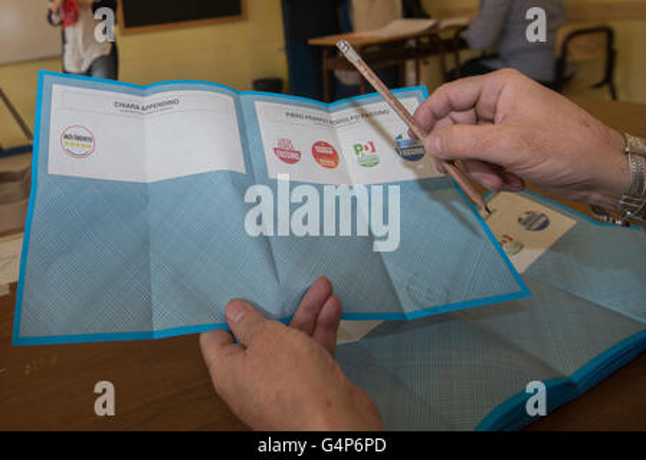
**What's the camera's distance to the wooden pencil near (x=409, y=120)?
Options: 27 centimeters | 13 centimeters | 57 centimeters**
57 centimeters

**Roughly how long would you say the wooden pencil near (x=409, y=120) is?
Options: 18 centimeters | 12 centimeters | 8 centimeters | 27 centimeters**
18 centimeters

**Guess the length of the folded ballot paper near (x=238, y=214).
Options: 8 centimeters | 16 centimeters | 34 centimeters**
34 centimeters

